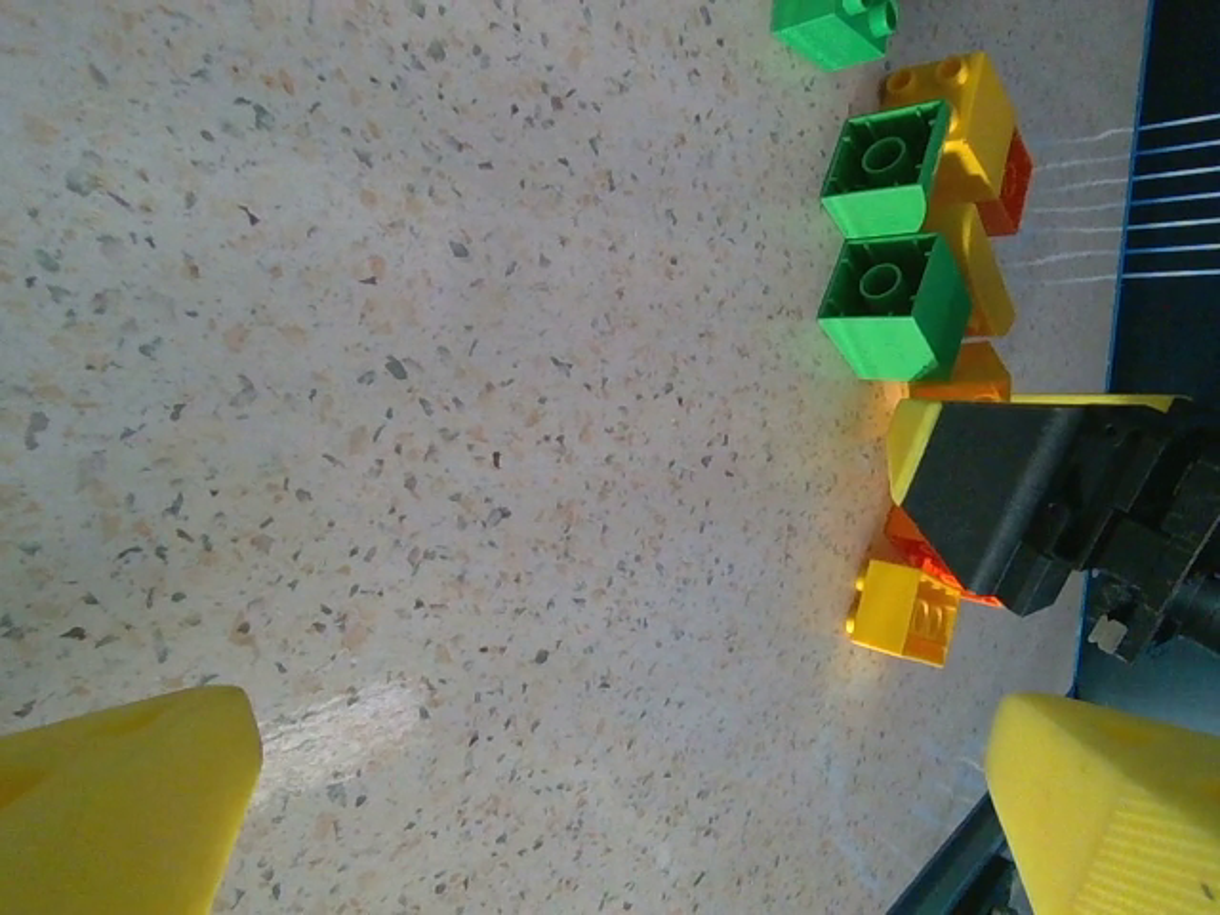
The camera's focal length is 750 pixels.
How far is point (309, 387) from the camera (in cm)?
12.4
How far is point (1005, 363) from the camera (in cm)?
38.0
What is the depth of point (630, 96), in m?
0.169
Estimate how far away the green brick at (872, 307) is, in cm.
24.7
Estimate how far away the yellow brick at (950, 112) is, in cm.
24.8
